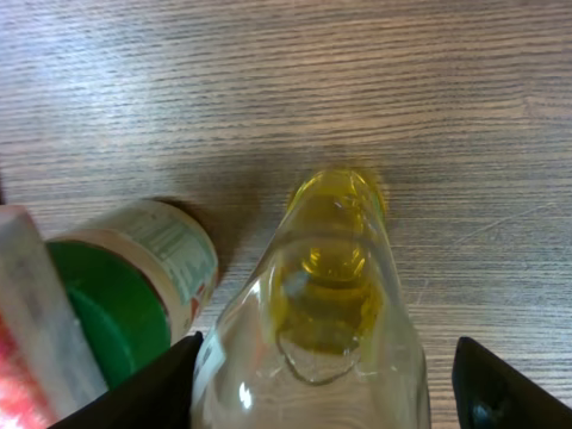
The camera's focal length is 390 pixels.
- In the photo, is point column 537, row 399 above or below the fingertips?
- In the photo, point column 537, row 399 is below the fingertips.
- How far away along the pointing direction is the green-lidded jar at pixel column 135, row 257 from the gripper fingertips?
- Something like 1.9 inches.
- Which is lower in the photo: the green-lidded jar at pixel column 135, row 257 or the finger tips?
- The finger tips are lower in the photo.
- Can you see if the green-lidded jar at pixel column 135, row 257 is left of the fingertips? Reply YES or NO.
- YES
